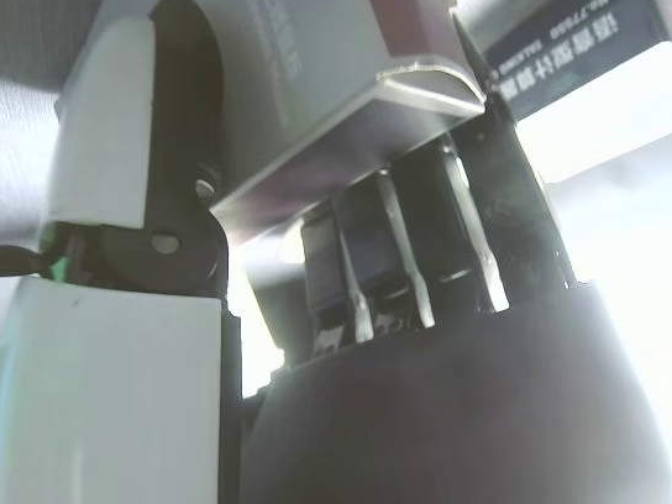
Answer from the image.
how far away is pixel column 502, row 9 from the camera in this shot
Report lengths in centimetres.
Roughly 16.2 centimetres.
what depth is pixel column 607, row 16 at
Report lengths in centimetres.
It's roughly 13.9 centimetres from the lens.
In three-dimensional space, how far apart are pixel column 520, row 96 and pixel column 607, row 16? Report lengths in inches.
Estimated: 1.6 inches.
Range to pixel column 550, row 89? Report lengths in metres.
I'd estimate 0.160 metres.
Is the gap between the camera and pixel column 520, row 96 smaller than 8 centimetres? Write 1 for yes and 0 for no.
0
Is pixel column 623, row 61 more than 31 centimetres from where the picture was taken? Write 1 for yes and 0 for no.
0
